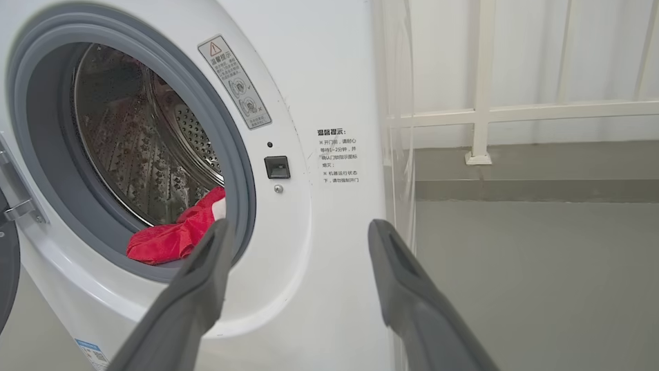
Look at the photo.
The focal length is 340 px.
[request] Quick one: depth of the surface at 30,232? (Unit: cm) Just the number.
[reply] 44.8
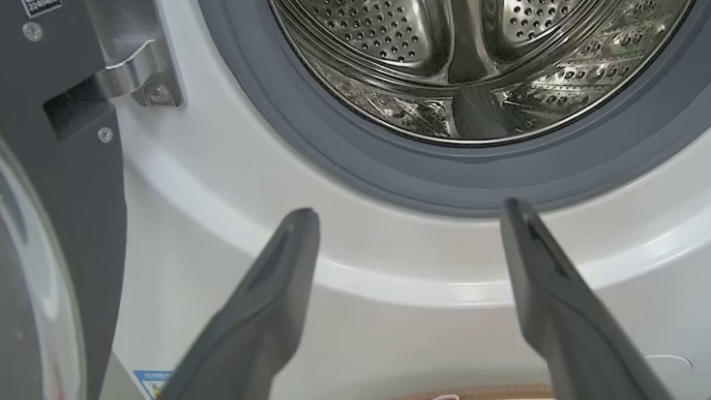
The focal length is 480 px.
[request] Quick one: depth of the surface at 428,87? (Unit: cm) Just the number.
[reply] 62.6
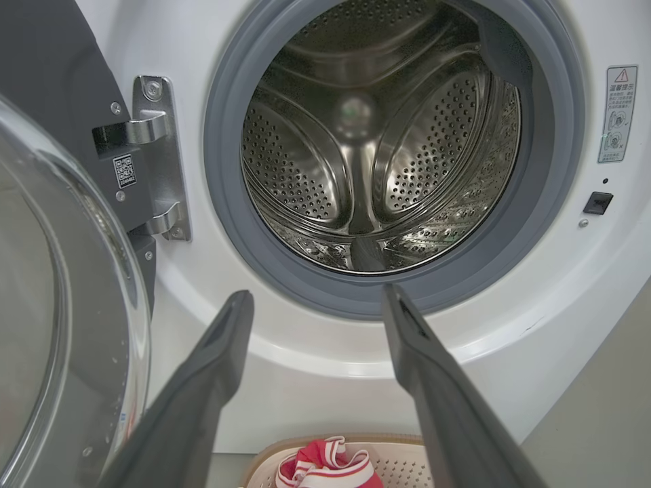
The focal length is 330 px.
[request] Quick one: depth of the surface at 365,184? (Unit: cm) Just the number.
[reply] 66.9
